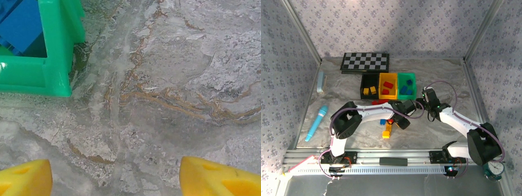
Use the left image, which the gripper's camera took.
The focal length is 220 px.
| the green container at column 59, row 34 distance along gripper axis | 0.06 meters |
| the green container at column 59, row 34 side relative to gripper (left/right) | Left |
